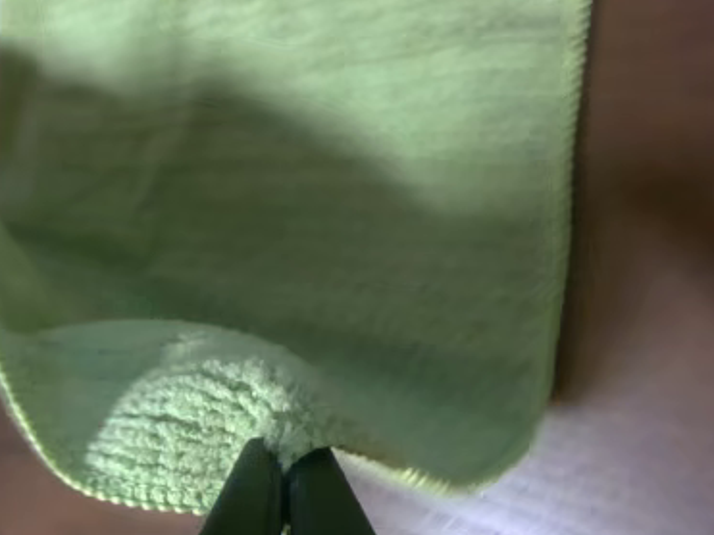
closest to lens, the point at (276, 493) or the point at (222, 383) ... The point at (276, 493)
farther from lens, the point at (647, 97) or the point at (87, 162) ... The point at (87, 162)
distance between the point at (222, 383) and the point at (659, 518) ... 100 millimetres
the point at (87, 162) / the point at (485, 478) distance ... 206 millimetres
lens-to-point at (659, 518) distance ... 143 millimetres
